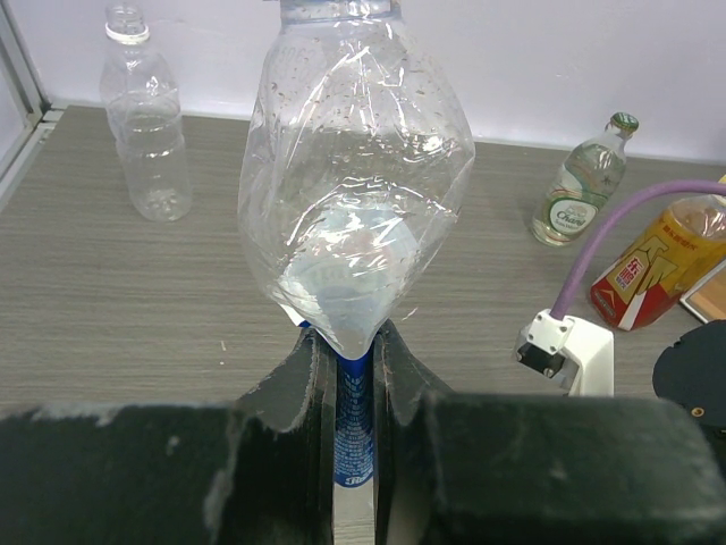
Input: how far apart the green-capped bottle at <591, 173> and the blue label at <354, 400>
In centimeters, please.
Output: 45.8 centimeters.
Input: Would the green-capped bottle go between two walls 10 centimeters apart? Answer yes or no.
Output: Yes.
Input: I'm curious how long the green-capped bottle is. In centimeters, please.
Output: 16.9 centimeters.
Input: What's the z-distance of the cap at <626, 122> from the camera, in centimeters?
Output: 44.4 centimeters.
